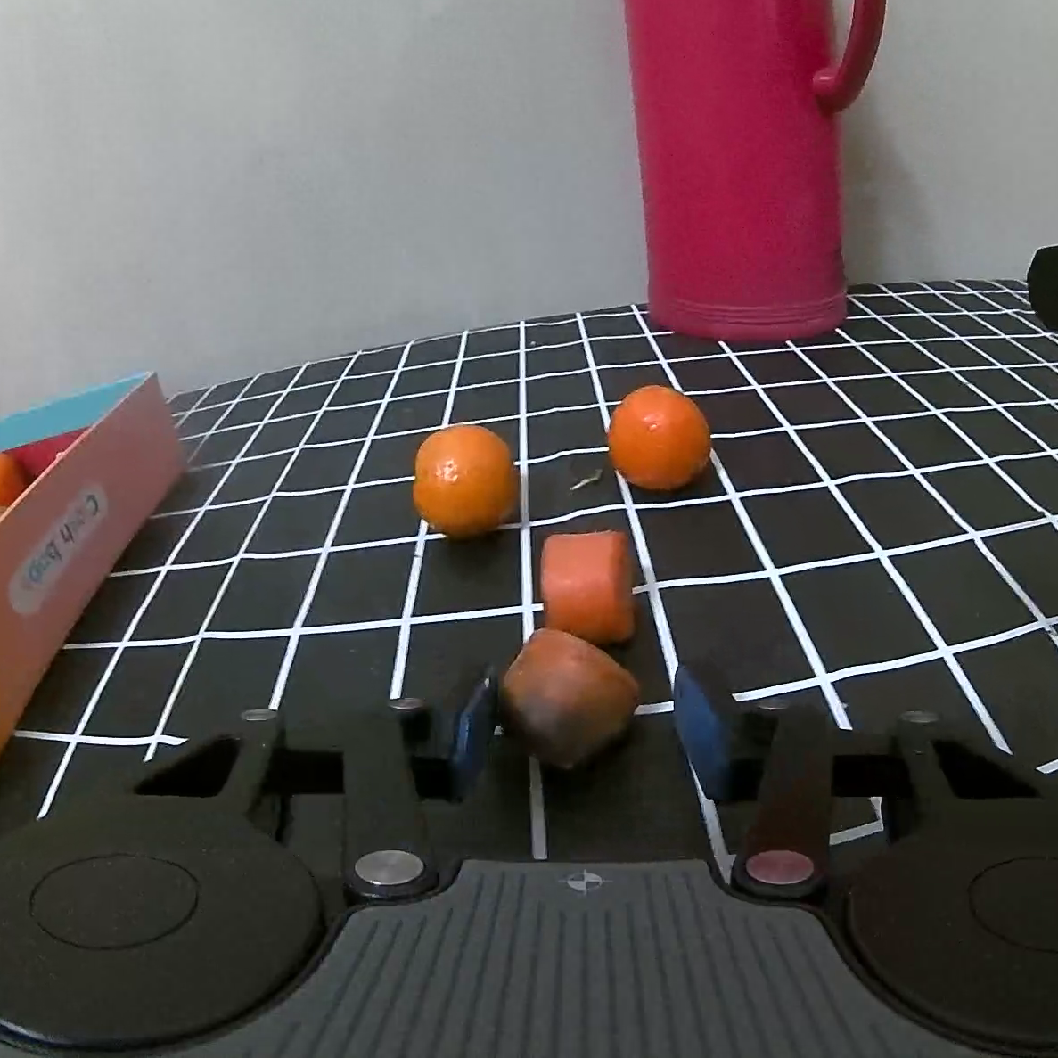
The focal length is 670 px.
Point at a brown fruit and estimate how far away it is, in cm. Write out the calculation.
Location: (569, 709)
Edge pixels: (514, 659), (615, 741)
Size in the image = sqrt((615 - 514)^2 + (741 - 659)^2) = 130 px
Physical size ≈ 3.0 cm
Distance from the camera = focal length * physical size / size in the image = 670 * 3.0 / 130 = 15.5 cm
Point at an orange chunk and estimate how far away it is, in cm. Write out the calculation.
Location: (588, 586)
Edge pixels: (540, 592), (634, 587)
Size in the image = sqrt((634 - 540)^2 + (592 - 587)^2) = 94 px
Physical size ≈ 2.5 cm
Distance from the camera = focal length * physical size / size in the image = 670 * 2.5 / 94 = 17.8 cm
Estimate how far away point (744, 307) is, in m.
0.365
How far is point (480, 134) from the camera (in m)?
0.405
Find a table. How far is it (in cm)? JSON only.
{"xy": [988, 577], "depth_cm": 18.8}
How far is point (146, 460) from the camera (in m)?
0.276
